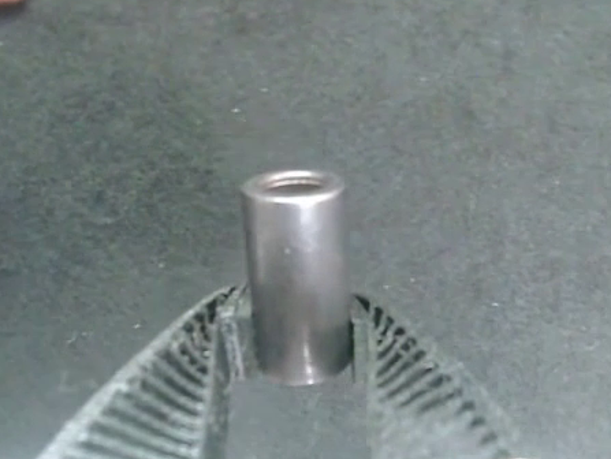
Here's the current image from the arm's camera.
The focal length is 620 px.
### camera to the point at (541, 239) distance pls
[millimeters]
That's 189 millimeters.

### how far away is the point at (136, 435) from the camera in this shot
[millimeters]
The camera is 90 millimeters from the point at (136, 435).

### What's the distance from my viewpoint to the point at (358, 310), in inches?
About 4.9 inches from the camera.

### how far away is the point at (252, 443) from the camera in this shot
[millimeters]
The point at (252, 443) sits about 189 millimeters away.

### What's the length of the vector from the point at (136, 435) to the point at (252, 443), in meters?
Approximately 0.105 meters.

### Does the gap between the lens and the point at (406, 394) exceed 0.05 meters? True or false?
true

